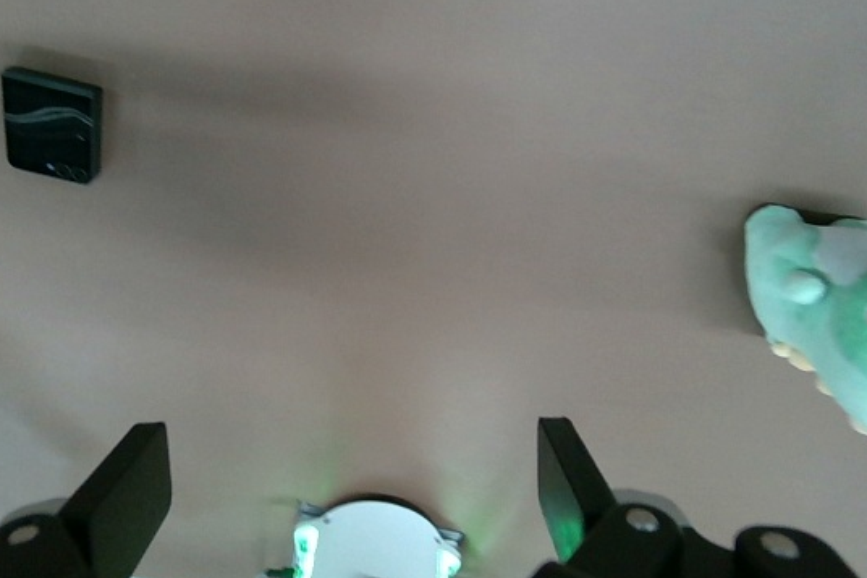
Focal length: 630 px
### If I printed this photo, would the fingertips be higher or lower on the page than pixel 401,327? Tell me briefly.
The fingertips are lower in the photo.

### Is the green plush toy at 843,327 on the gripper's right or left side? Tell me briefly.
Right for the green plush toy at 843,327.

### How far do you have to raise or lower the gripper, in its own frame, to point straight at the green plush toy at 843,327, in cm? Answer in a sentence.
You'd move 4.5 cm down.

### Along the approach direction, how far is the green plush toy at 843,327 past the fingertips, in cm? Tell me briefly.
The green plush toy at 843,327: 22.0 cm.

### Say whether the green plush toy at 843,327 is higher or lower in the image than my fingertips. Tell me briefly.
The green plush toy at 843,327 is higher in the image.

